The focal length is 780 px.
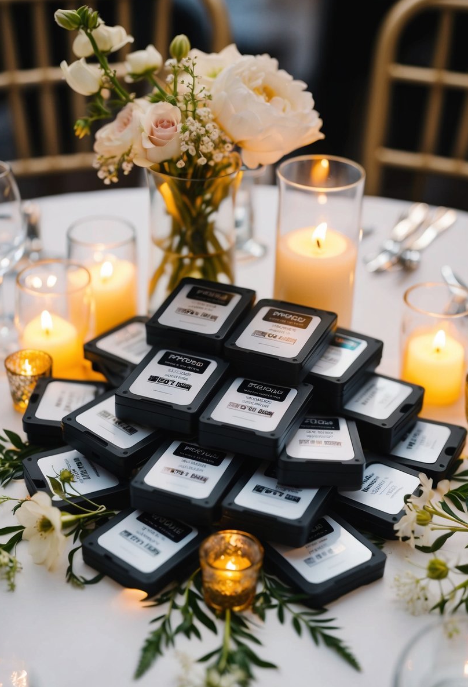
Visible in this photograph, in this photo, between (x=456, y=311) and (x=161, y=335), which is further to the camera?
(x=456, y=311)

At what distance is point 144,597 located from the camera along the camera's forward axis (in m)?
0.86

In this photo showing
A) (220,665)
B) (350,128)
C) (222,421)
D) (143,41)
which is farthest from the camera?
(350,128)

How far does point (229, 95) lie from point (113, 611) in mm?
658

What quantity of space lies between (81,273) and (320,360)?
1.34 ft

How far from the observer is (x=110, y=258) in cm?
129

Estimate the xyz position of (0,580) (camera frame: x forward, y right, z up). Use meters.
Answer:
(0.88, -0.26, -0.27)

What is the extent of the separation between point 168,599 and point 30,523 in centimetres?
18

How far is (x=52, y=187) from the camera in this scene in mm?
3266

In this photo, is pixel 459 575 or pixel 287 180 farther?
pixel 287 180

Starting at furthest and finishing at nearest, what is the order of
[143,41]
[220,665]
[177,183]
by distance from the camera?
1. [143,41]
2. [177,183]
3. [220,665]

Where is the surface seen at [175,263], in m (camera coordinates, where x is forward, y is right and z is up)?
(1.21, -0.09, 0.12)

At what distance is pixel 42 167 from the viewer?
2019 mm

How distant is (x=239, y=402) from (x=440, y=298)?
1.53 feet

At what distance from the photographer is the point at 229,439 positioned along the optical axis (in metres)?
0.92

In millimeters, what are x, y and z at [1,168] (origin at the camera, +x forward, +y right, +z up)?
(1262, -374, 280)

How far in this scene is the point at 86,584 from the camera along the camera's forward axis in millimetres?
873

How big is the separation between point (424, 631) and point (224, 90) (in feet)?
2.40

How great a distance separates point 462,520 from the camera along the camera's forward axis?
942 millimetres

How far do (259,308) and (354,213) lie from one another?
23 centimetres

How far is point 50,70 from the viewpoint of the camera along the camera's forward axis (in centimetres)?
201

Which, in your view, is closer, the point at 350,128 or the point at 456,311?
the point at 456,311

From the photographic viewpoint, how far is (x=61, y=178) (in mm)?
3346
